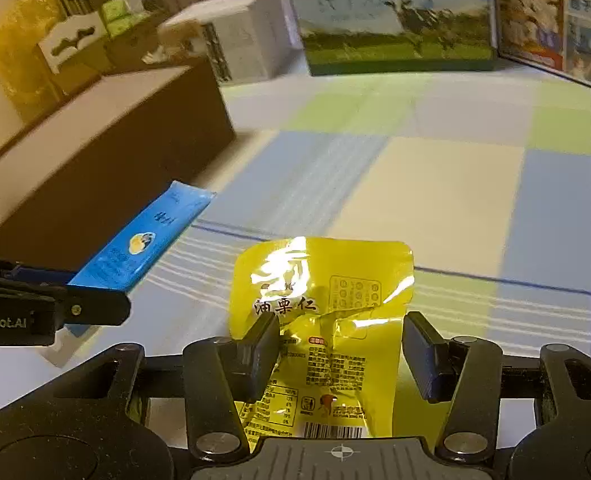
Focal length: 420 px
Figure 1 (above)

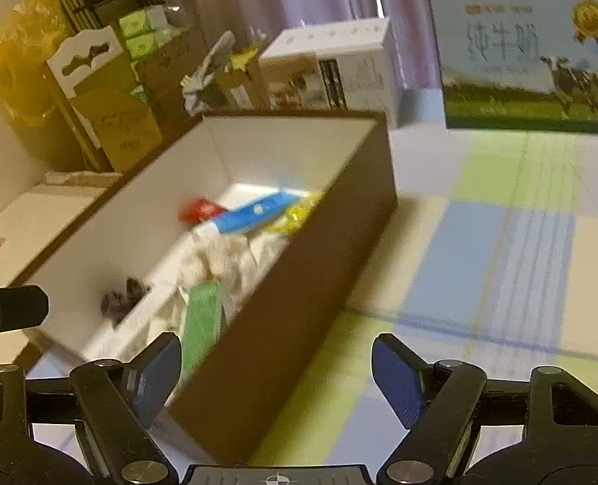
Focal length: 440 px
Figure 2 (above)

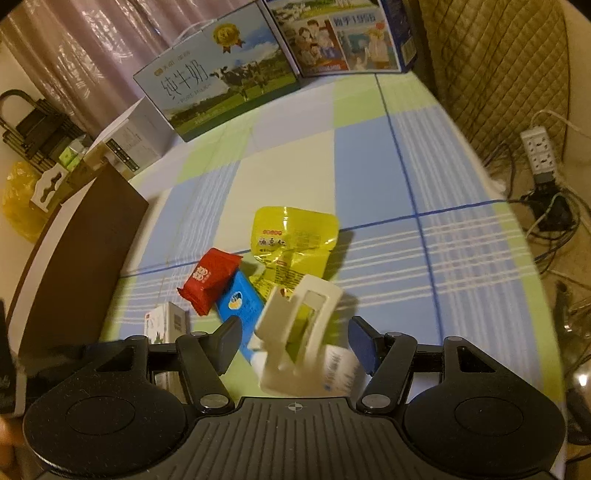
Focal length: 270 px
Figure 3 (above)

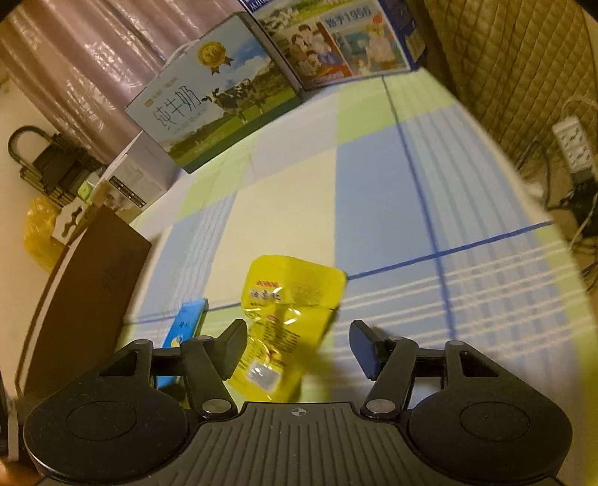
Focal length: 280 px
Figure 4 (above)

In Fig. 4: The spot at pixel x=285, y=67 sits 39.8 cm from the camera.
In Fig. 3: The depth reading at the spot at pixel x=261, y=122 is 43.8 cm.
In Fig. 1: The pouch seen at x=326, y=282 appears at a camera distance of 15.6 cm.
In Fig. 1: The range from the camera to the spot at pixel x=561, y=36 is 40.8 cm.
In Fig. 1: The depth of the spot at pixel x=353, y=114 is 49.6 cm.
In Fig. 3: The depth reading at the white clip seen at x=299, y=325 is 17.9 cm.
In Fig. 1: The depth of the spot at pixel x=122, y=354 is 8.8 cm.
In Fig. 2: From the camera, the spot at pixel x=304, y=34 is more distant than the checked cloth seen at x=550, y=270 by 25.6 cm.
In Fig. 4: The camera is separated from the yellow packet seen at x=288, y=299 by 18.9 cm.
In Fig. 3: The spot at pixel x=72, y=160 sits 109.6 cm from the camera.
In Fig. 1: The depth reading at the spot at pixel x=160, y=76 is 52.0 cm.
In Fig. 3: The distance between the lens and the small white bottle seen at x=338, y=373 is 16.0 cm.
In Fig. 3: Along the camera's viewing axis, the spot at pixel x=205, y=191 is 38.7 cm out.
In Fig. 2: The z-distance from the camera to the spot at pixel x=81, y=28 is 147.1 cm.
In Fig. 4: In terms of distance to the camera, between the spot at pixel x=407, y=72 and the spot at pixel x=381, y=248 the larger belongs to the spot at pixel x=407, y=72.
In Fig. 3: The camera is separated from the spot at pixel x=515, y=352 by 13.5 cm.
